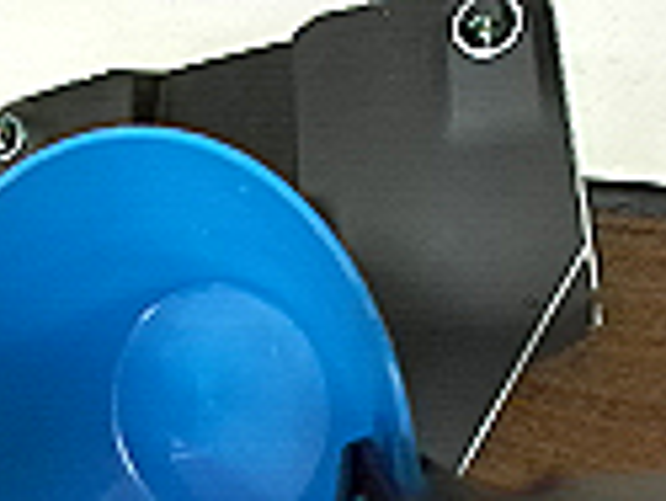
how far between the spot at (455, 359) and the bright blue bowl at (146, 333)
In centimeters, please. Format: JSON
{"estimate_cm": 26.2}
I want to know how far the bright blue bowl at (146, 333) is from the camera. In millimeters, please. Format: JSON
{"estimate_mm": 190}
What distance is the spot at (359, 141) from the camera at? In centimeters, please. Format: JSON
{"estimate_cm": 43.3}
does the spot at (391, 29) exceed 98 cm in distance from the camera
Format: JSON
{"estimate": false}
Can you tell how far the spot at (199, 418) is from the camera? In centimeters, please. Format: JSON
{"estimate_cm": 17.9}
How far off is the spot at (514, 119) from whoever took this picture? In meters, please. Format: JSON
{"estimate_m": 0.401}
